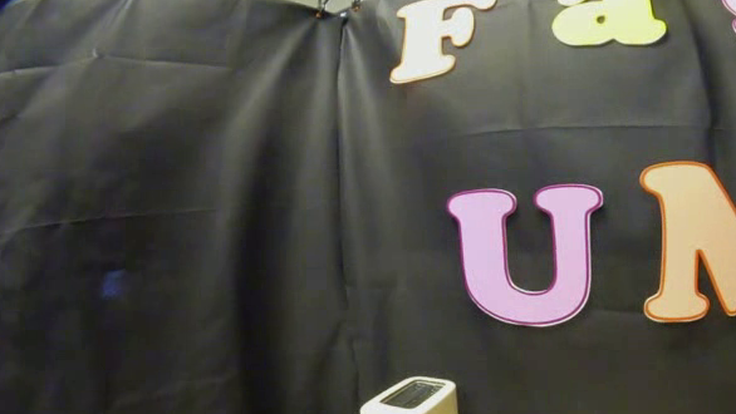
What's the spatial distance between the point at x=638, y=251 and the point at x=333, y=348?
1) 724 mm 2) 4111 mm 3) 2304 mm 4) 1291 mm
1

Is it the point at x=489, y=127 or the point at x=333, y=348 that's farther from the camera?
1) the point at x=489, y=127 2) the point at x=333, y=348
2

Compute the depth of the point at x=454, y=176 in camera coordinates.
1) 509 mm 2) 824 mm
2

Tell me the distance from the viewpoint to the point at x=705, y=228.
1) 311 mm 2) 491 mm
2

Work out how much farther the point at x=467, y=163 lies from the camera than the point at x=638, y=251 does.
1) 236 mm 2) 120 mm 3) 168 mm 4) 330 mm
1

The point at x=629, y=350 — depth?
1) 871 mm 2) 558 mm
2

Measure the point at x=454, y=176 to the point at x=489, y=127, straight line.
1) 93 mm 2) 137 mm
2

